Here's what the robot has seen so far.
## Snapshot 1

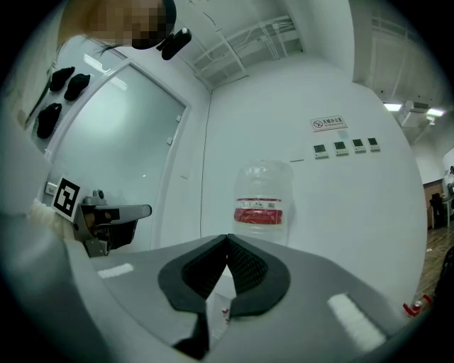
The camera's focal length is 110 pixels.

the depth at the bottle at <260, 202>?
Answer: Approximately 0.42 meters
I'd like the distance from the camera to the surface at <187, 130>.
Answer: Approximately 1.19 meters
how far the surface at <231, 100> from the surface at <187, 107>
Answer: Approximately 0.60 meters
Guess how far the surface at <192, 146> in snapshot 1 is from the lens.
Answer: Approximately 1.22 meters
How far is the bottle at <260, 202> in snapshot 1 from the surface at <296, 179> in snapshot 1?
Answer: Approximately 0.36 meters
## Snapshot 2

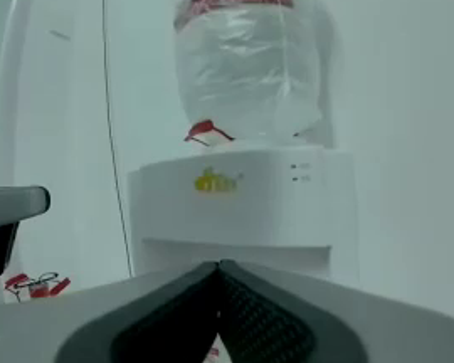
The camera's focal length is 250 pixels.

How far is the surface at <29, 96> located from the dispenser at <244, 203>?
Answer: Approximately 0.93 meters
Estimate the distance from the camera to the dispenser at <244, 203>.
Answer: Approximately 0.29 meters
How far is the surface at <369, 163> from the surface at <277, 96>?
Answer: Approximately 0.29 meters
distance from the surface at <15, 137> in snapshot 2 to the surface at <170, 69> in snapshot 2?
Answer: Approximately 0.61 meters
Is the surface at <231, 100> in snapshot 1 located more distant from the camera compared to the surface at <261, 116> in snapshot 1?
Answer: Yes
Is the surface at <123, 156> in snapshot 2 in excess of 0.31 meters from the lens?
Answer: Yes
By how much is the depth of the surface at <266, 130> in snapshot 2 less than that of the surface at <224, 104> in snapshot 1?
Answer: 0.90 meters
